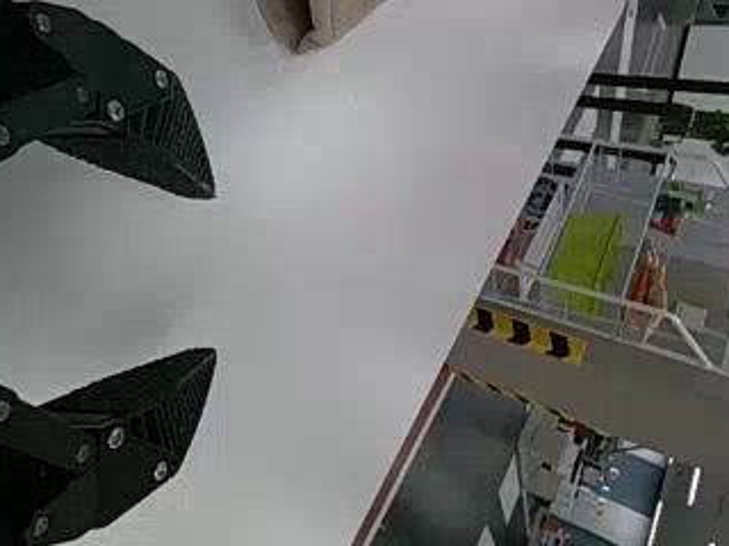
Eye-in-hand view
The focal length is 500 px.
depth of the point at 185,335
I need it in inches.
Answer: About 10.5 inches
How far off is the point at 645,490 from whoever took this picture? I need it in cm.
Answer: About 739.2 centimeters
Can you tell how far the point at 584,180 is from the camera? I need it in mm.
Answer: About 2223 millimeters
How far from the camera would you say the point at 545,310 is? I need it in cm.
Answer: About 187.7 centimeters
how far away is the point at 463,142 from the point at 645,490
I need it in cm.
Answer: About 883.9 centimeters
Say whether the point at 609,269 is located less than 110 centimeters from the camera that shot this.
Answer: Nope
